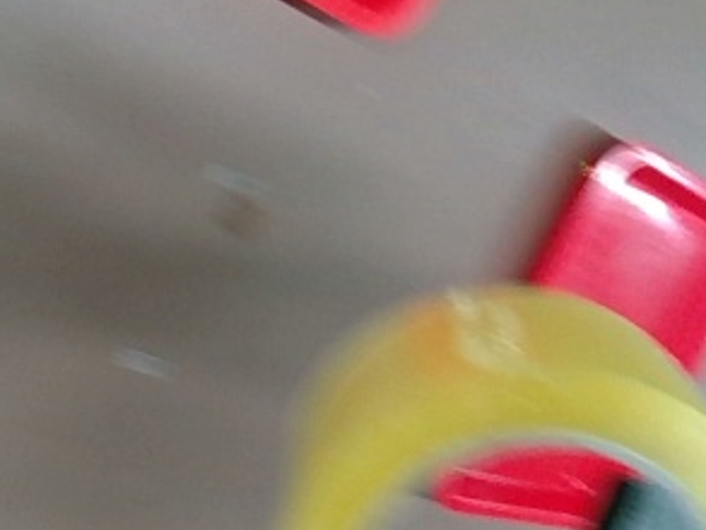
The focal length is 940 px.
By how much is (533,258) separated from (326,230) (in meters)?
0.21

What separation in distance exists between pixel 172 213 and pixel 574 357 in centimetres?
32.8

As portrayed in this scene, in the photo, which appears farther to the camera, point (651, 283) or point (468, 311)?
point (651, 283)

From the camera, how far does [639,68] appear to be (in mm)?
756

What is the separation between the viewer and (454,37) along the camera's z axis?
2.091ft

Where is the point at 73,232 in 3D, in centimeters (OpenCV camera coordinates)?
(-16.4, -1.9, 53.5)

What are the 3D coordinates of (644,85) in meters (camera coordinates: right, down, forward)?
(0.231, -0.144, 0.766)

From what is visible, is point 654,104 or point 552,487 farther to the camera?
point 552,487

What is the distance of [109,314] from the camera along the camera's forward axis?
571mm

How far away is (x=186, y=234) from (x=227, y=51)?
4.58 inches

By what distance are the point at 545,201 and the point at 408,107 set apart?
17.2 centimetres

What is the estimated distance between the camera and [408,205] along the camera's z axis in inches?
26.60

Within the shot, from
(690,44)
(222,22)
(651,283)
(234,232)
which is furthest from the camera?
(651,283)

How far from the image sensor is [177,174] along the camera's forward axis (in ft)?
1.83

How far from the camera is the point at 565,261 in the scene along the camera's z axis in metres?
0.78

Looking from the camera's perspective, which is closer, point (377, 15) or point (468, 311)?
point (468, 311)

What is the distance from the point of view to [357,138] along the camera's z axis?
0.63m

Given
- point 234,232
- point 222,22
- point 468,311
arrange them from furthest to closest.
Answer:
point 234,232 → point 222,22 → point 468,311

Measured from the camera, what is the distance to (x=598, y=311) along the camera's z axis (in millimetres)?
343

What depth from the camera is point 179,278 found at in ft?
1.93

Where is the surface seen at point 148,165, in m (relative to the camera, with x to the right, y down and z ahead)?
(-0.122, -0.059, 0.545)

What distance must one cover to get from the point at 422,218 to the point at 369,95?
0.11 metres

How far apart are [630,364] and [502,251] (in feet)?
1.47
